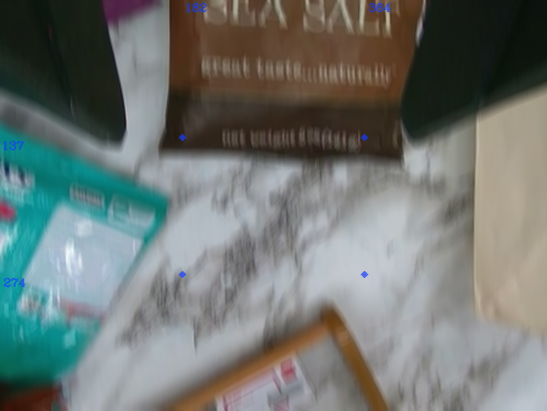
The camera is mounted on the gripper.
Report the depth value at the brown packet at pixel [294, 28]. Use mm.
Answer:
277mm
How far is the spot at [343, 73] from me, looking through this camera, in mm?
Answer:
290mm
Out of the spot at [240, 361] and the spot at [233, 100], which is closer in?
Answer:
The spot at [233, 100]
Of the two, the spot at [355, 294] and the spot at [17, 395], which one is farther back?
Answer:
The spot at [355, 294]
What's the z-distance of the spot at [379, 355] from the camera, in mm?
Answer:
393mm
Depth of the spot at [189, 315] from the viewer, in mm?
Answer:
348mm
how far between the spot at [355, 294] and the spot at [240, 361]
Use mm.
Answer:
102mm
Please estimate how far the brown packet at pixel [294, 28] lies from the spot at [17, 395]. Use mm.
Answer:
268mm
